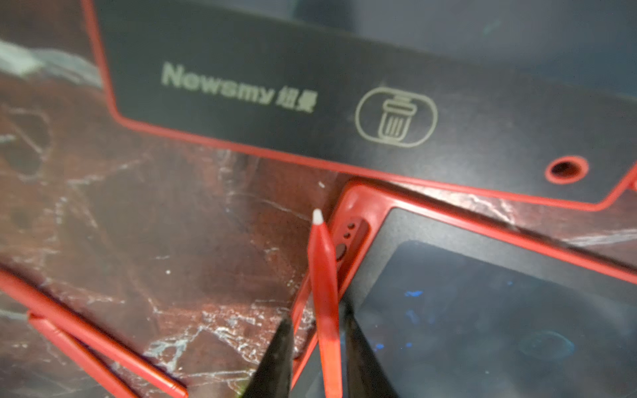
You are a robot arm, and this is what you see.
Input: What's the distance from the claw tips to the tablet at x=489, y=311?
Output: 0.071m
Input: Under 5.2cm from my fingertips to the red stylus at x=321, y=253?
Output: yep
